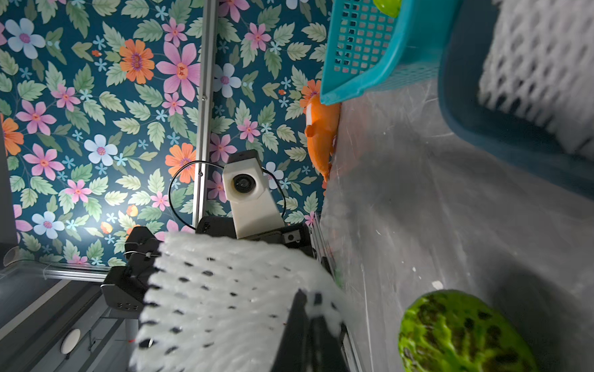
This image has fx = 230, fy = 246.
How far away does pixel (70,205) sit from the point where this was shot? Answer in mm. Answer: 723mm
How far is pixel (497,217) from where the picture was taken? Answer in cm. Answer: 16.4cm
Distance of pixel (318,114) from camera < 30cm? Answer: No
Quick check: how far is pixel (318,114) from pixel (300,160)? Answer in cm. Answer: 18.6cm
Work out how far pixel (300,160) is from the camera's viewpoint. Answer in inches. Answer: 29.8in
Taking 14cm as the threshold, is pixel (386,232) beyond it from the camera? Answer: Yes
